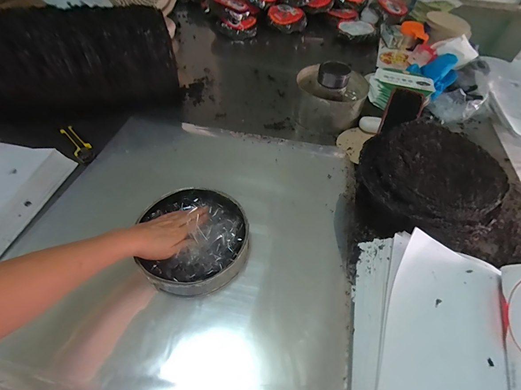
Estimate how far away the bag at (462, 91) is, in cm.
85.1
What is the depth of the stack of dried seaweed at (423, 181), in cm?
53.6
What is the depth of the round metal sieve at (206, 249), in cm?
48.2
